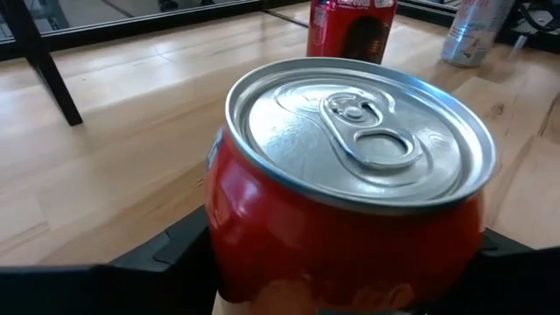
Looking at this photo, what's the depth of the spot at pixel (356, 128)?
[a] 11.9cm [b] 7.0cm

b

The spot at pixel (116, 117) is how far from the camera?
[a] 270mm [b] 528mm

a

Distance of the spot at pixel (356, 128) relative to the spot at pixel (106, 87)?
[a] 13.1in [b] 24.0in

a

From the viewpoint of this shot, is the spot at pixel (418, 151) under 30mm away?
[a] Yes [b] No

b

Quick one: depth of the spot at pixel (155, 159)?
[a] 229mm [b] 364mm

a

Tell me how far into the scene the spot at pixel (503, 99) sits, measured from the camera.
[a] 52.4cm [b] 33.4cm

b

